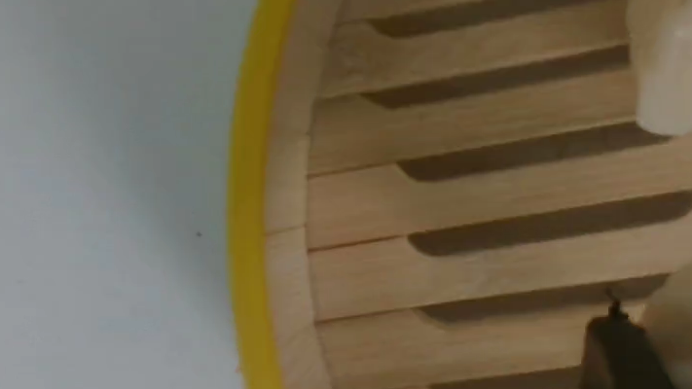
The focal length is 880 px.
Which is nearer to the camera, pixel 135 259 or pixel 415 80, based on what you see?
pixel 415 80

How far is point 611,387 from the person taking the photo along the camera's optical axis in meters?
0.093

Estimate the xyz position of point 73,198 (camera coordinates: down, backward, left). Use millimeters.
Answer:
(1, -217, 66)

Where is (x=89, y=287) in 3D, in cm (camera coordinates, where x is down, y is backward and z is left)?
(2.2, -21.5, 6.2)

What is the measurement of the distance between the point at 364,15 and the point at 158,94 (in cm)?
6.7

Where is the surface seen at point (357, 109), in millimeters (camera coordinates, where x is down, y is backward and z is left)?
(-16, -170, -2)

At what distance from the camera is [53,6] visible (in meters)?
0.222

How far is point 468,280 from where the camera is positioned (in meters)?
0.164

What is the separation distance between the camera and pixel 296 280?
163mm

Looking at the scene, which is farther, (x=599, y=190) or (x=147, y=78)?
(x=147, y=78)

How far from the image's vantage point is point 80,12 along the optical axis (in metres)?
0.221

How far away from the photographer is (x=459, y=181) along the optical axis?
0.544 feet

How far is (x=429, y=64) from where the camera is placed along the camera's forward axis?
0.552 feet

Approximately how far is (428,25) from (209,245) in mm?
77

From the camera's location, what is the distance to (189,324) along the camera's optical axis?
0.209 meters

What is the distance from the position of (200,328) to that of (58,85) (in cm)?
7.0

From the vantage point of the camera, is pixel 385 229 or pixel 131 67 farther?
pixel 131 67

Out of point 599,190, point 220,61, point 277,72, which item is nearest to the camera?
point 277,72

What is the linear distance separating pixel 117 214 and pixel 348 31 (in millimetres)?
80

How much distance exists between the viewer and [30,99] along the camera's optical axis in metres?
0.222

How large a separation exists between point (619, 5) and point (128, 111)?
0.118 metres

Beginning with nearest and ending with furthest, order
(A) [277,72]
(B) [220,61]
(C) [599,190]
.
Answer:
(A) [277,72] < (C) [599,190] < (B) [220,61]

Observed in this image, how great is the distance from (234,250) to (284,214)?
2.1cm
